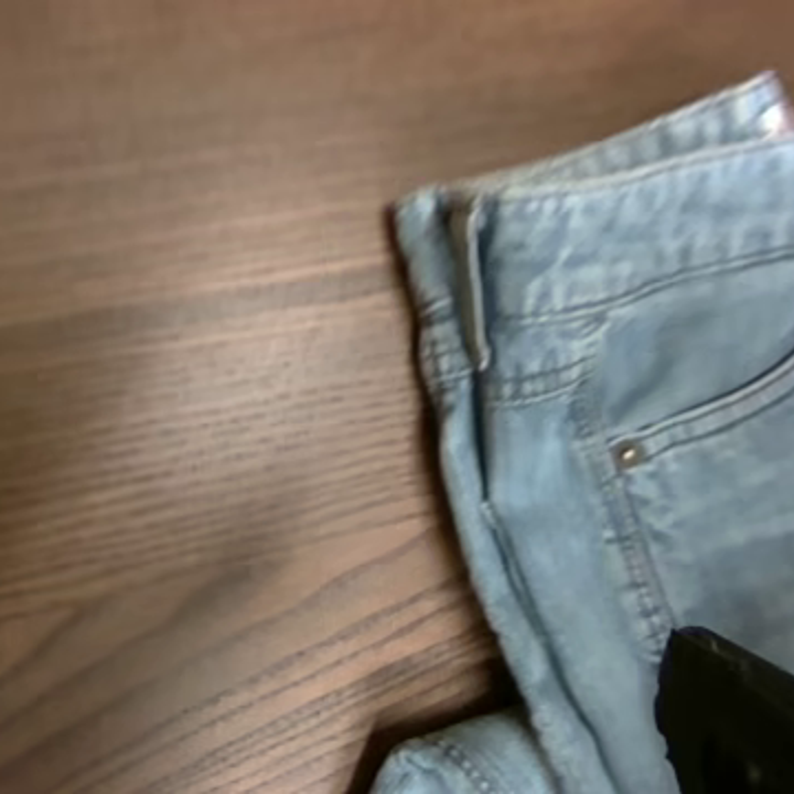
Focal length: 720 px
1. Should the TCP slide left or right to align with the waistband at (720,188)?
Right
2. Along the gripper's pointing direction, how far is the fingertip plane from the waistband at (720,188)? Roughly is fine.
17 cm
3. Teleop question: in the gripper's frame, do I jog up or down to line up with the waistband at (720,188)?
Up
